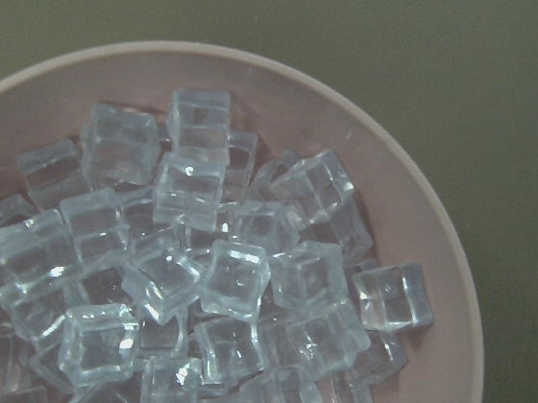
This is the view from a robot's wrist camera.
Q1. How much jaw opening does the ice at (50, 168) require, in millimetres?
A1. 20 millimetres.

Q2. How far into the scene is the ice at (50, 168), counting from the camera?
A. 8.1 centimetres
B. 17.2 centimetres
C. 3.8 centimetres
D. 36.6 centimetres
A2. B

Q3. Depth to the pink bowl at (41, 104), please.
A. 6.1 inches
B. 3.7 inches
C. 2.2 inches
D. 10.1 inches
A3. A

